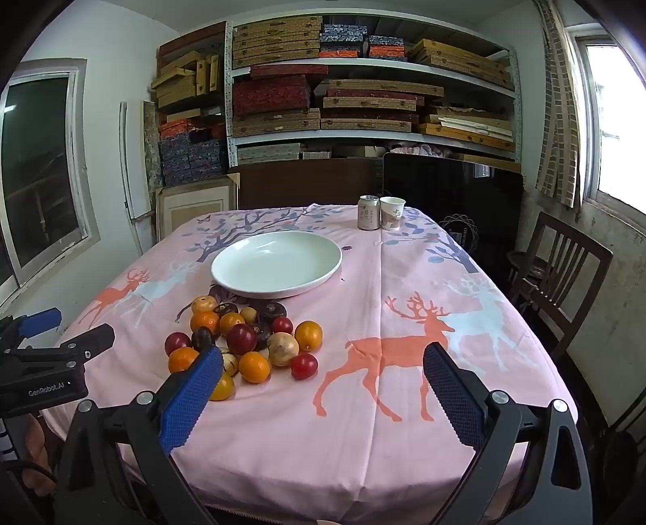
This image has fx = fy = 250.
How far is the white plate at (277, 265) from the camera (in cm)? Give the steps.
Real span ≈ 25.0 cm
Edge pixels: (211, 271), (341, 259)
Span in pixels = sqrt((341 - 211)^2 + (271 - 259)^2) = 131 px
Depth = focal length * real span / span in pixels = 250 * 25.0 / 131 = 47.7 cm
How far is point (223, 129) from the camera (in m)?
1.410
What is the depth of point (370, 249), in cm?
57.2
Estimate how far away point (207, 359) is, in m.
0.094
